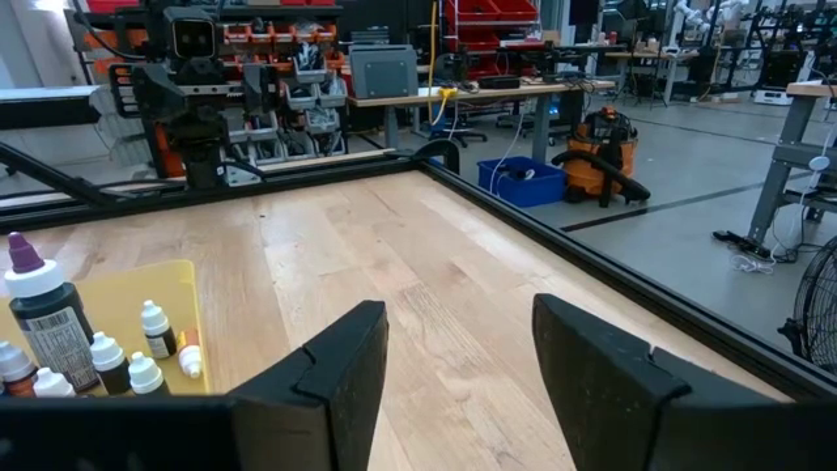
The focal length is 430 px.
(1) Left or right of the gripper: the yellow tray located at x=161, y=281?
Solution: left
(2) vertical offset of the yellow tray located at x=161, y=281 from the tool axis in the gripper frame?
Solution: down by 10 cm
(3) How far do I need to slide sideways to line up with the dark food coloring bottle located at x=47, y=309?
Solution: left by 25 cm
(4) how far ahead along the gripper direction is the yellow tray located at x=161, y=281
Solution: 21 cm
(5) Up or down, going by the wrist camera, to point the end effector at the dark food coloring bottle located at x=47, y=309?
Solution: down
